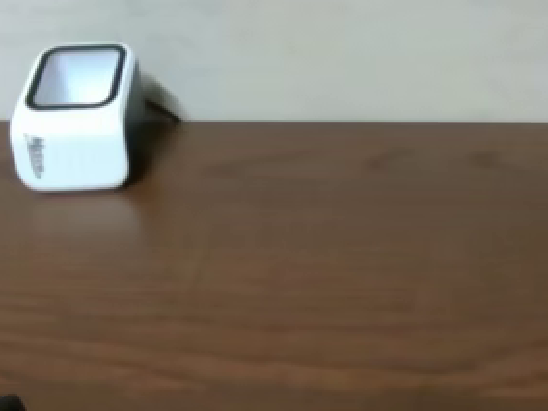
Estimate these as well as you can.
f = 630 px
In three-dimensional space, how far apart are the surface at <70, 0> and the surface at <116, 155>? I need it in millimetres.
182 mm.
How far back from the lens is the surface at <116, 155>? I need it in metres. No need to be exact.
0.49 m.
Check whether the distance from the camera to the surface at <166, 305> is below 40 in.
Yes.
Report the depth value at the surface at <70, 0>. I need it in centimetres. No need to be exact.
58 cm.
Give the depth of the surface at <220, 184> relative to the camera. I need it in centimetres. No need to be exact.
51 cm.
